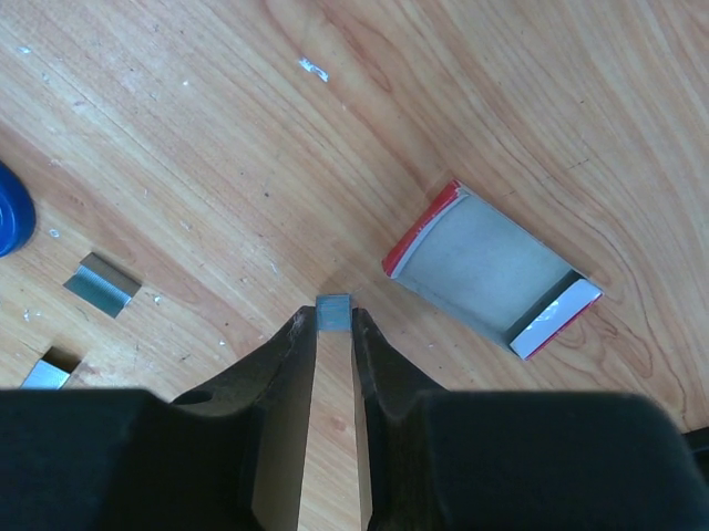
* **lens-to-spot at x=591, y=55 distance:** 12.2 cm
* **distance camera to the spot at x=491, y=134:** 13.2 cm
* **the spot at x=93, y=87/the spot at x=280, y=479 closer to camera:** the spot at x=280, y=479
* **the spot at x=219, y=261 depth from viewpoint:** 15.2 cm
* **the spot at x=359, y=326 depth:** 12.4 cm
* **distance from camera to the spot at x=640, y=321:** 16.7 cm
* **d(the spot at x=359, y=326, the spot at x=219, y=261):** 5.9 cm
